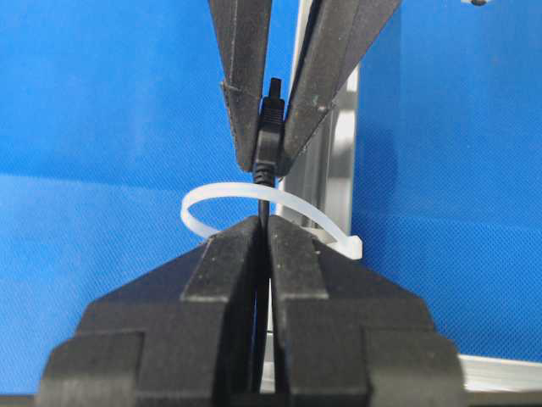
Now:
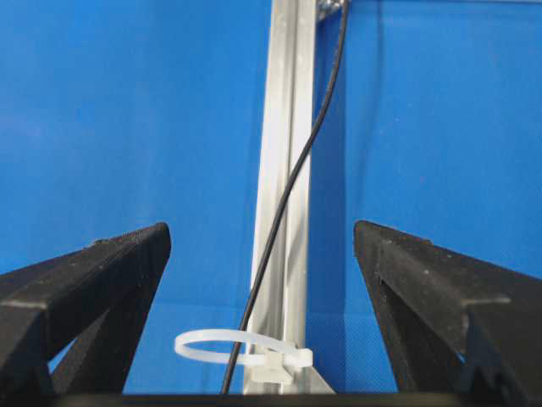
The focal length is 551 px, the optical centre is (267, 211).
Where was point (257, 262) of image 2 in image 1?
hidden
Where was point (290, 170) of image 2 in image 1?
hidden
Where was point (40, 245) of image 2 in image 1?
[16, 115]
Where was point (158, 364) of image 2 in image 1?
[155, 258]
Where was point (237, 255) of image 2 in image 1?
hidden
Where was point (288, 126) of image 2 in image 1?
out of view
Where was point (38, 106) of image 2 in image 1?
out of view
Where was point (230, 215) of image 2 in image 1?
hidden
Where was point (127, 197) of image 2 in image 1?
[126, 65]
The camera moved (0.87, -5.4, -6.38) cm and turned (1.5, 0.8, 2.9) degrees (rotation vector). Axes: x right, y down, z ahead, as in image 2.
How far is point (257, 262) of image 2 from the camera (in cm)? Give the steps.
Match in image 1: hidden, so can't triangulate
Depth ~ 29.2 cm
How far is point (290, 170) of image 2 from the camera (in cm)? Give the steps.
Match in image 1: hidden, so can't triangulate
Depth ~ 31.7 cm
